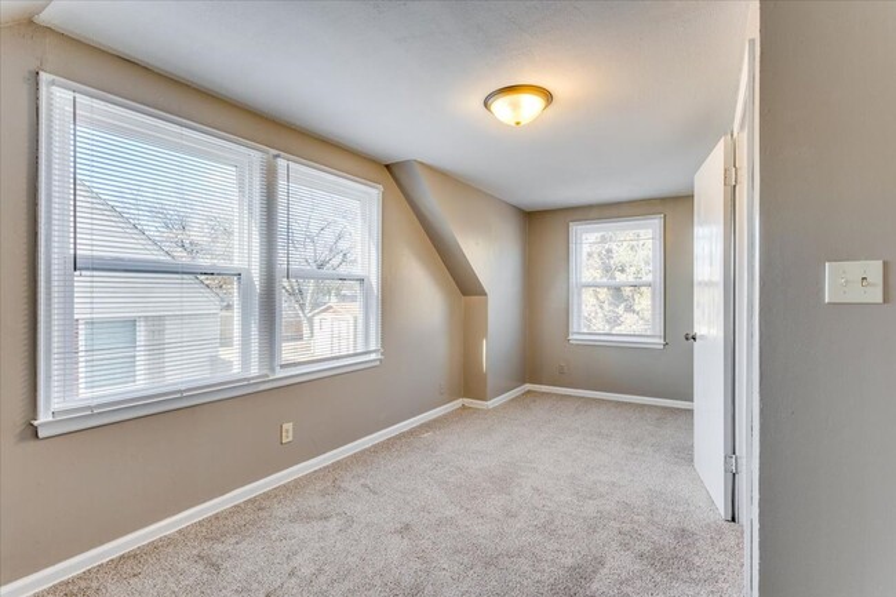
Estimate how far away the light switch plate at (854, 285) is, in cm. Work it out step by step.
Opposite edges: (824, 282), (884, 282)
True size ≈ 17.2 cm
Apparent size = 884 - 824 = 60 px
Focal length ≈ 450 px
Depth = focal length × true size / apparent size = 450 × 17.2 / 60 = 129.0 cm
